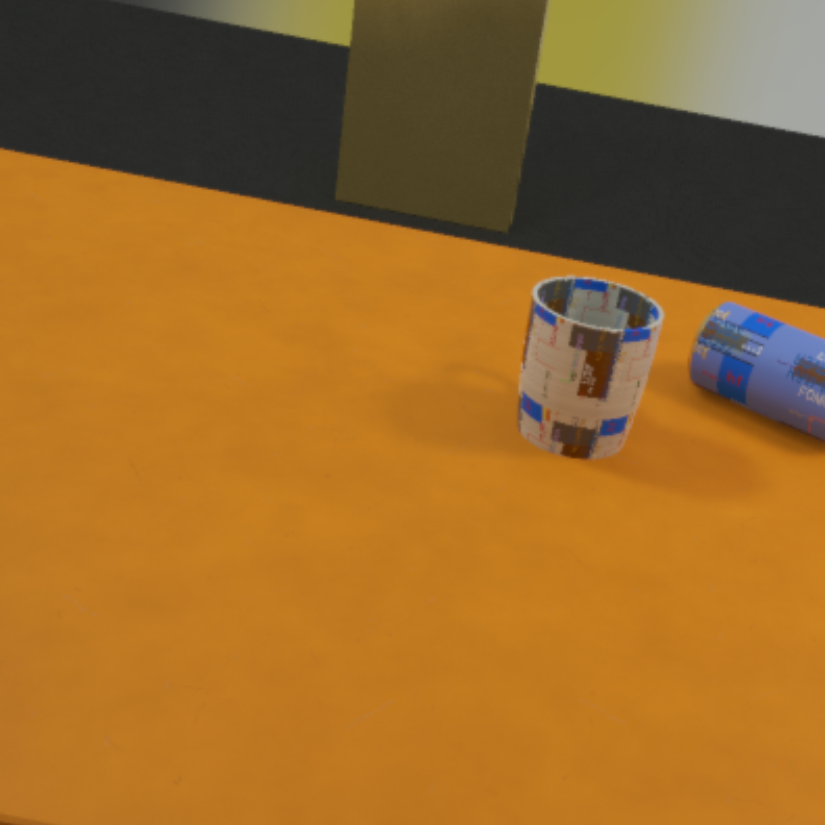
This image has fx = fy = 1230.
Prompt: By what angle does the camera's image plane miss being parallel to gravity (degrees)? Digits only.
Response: 28

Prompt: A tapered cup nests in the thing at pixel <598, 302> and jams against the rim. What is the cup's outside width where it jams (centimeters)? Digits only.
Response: 7.9

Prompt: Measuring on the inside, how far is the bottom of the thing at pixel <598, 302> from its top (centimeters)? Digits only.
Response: 8.6

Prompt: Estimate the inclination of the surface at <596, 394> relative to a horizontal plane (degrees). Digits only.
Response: 87

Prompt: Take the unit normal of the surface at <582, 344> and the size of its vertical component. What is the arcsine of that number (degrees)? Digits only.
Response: 1

